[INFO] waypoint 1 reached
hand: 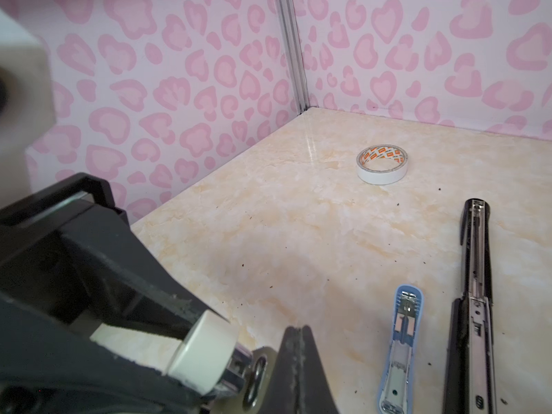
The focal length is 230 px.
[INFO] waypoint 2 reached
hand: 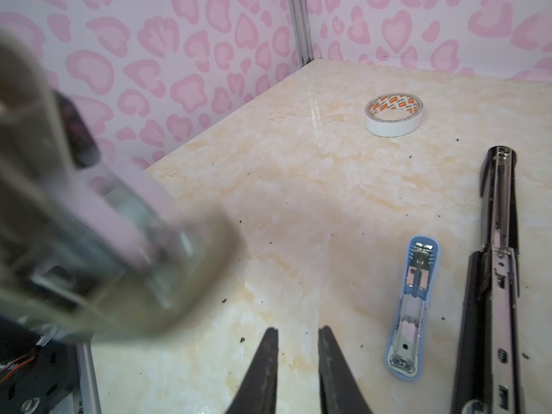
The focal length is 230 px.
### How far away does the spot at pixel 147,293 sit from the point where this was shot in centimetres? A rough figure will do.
6 cm

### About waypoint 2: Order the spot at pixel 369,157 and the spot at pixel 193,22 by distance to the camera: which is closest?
the spot at pixel 369,157

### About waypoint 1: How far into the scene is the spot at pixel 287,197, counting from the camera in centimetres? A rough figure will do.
45 cm

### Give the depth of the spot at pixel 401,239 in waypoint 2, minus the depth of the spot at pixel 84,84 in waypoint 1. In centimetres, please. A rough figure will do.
-24 cm

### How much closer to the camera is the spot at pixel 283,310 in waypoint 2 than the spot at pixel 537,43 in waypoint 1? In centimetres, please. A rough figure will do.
10 cm

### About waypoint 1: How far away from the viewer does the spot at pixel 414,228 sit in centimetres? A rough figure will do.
32 cm

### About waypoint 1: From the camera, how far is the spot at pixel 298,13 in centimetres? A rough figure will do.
65 cm

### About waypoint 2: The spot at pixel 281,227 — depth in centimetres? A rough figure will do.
31 cm

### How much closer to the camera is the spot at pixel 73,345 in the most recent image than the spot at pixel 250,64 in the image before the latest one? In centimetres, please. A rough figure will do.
38 cm

